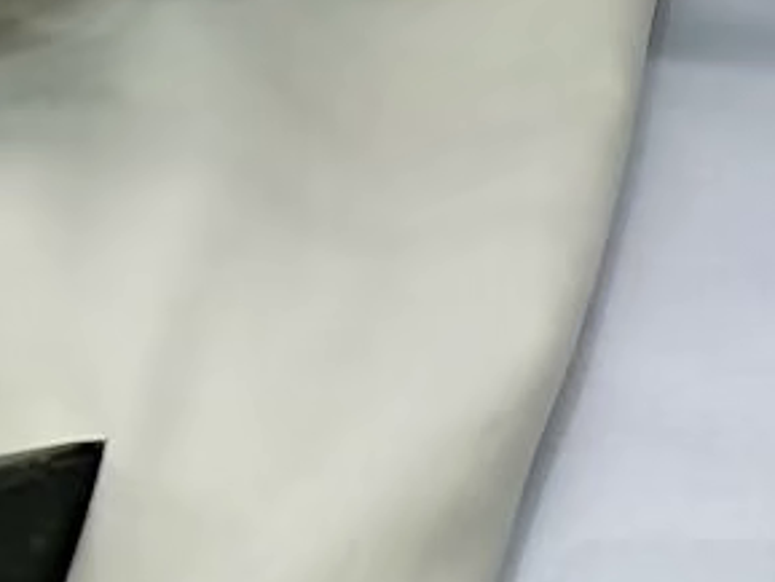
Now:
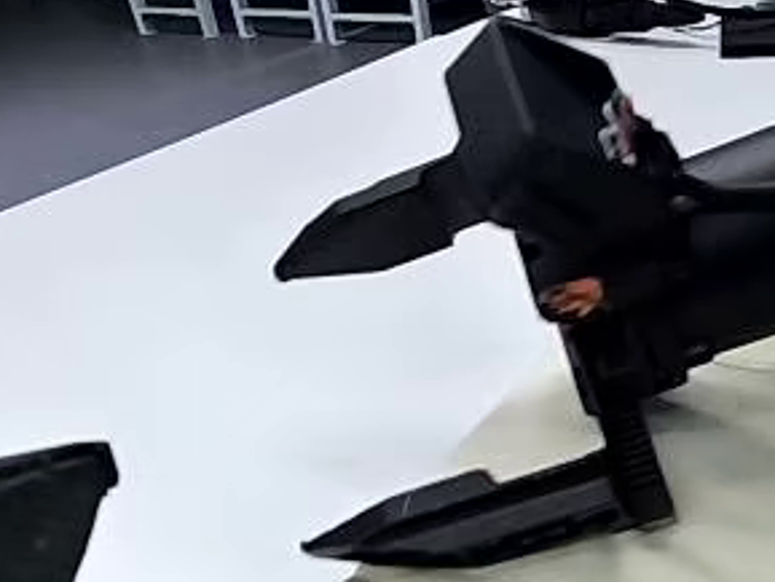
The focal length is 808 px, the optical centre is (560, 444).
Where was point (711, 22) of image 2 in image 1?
out of view
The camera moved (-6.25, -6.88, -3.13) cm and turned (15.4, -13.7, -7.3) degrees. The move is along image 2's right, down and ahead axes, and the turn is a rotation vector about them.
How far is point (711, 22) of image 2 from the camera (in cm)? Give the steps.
In image 1: out of view, so can't triangulate
Depth by eye ≈ 79.4 cm
